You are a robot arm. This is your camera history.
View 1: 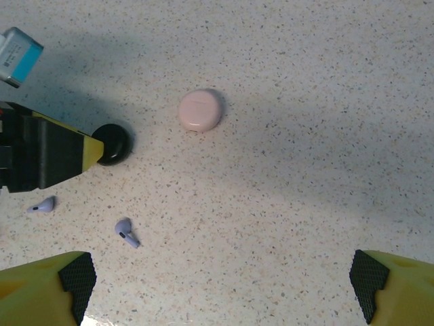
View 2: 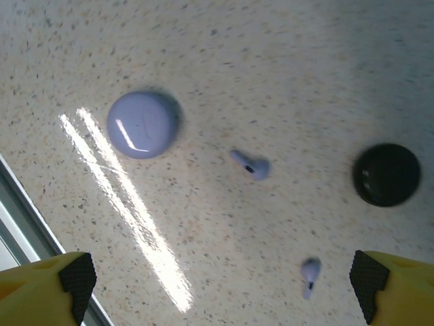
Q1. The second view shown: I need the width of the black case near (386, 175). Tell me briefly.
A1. Probably around 0.048m.

